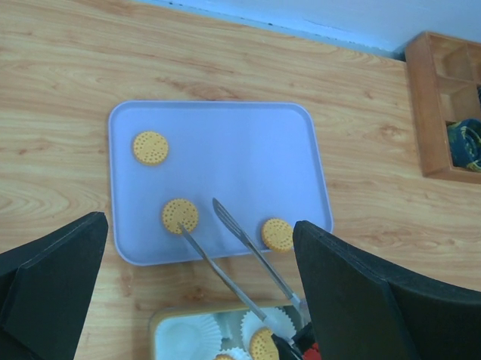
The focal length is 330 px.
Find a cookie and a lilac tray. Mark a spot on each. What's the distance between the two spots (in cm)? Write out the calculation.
Cookie: pixel (150, 142), depth ≈ 44.3 cm
Lilac tray: pixel (244, 160), depth ≈ 47.5 cm
Gap across the image ≈ 13.3 cm
Depth gap = 47.5 - 44.3 = 3.2 cm
Total distance = √(gap across the image² + depth gap²) = √(13.3² + 3.2²) = 13.7 cm
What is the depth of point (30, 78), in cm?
43.4
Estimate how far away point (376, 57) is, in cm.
59.4
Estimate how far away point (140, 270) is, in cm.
40.6
